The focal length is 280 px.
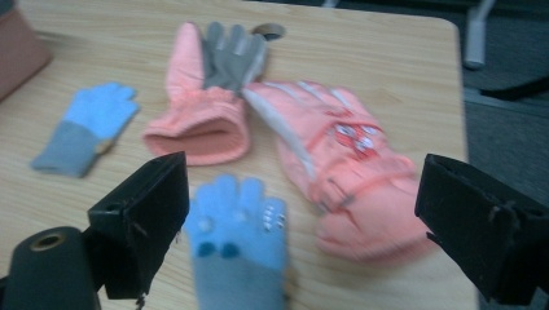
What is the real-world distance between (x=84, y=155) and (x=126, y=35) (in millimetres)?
245

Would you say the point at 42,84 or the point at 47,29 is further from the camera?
the point at 47,29

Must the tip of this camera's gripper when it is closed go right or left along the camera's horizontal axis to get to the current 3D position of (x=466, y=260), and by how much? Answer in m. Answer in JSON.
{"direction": "right", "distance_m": 0.041}

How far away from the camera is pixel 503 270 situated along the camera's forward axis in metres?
0.062

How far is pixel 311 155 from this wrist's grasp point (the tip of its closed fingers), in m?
0.109

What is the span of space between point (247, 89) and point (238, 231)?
0.132 metres

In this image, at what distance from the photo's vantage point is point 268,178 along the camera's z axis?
0.848ft

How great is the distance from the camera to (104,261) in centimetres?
6.4

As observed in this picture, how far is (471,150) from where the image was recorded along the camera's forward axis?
0.972 meters

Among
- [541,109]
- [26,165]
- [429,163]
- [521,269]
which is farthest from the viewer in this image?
[541,109]

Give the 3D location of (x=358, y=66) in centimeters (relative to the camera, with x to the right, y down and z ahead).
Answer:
(10.3, -10.9, 34.5)

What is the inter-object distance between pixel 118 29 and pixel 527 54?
160.7cm

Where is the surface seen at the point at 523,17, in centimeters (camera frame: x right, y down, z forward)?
(125.9, -69.4, 141.4)

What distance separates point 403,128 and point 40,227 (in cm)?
34.9

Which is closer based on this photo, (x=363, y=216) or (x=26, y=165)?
(x=363, y=216)

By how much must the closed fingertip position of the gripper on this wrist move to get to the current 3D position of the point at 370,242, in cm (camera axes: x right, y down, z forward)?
(5.3, 4.9, 6.6)

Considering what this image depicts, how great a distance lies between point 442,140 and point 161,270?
0.276 meters

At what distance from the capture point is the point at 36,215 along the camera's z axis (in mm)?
253

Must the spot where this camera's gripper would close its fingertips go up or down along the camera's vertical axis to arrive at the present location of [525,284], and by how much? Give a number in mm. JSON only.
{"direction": "down", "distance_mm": 23}

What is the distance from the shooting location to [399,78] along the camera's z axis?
1.076 feet

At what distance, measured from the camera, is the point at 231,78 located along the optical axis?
29.4 cm

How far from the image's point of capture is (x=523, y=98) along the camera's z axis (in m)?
1.073

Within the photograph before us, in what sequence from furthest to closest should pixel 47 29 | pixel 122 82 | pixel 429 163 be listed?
pixel 47 29, pixel 122 82, pixel 429 163

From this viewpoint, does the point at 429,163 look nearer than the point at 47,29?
Yes

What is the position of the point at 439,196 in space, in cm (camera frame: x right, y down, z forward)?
(4.8, 1.2, 8.0)

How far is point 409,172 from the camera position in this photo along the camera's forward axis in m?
0.207

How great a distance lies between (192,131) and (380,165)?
15.8 cm
